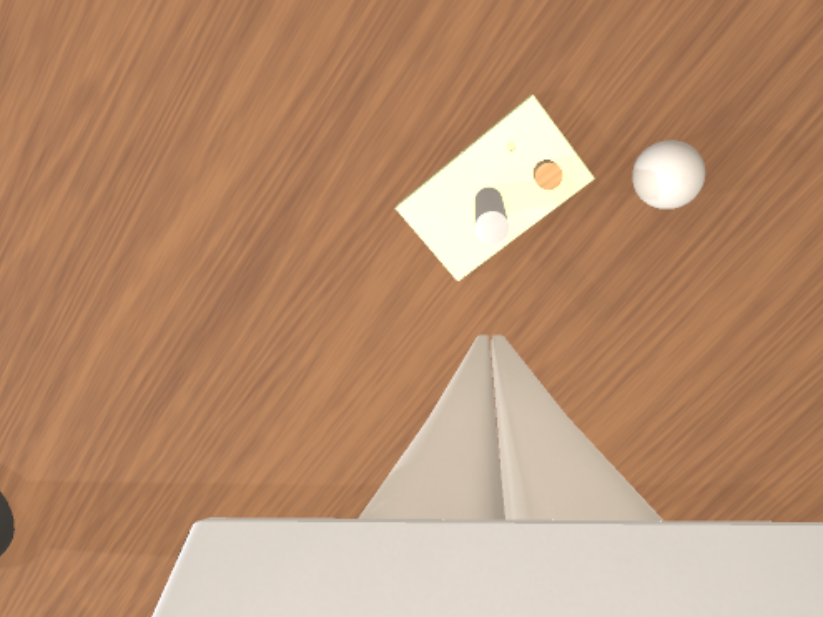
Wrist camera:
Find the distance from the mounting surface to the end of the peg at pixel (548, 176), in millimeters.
10

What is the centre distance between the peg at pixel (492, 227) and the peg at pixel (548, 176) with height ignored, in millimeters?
30

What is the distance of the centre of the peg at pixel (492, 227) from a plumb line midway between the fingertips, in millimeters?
15

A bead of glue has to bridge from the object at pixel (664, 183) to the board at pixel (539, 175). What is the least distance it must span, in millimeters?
17

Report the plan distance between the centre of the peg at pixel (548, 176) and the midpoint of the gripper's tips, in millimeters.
41

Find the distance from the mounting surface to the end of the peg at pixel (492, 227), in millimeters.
52

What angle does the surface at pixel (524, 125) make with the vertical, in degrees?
90

